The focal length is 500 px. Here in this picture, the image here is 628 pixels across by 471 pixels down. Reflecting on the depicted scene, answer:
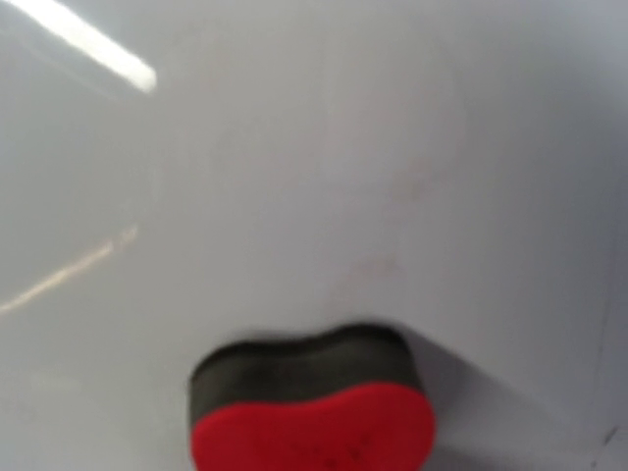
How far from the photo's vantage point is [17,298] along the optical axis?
3.20 inches

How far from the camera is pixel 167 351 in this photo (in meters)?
0.088

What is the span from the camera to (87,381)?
87 millimetres

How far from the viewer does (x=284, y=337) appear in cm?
8.1

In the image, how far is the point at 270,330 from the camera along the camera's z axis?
3.19 inches

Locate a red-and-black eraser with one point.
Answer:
(314, 407)

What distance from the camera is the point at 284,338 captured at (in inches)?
3.20
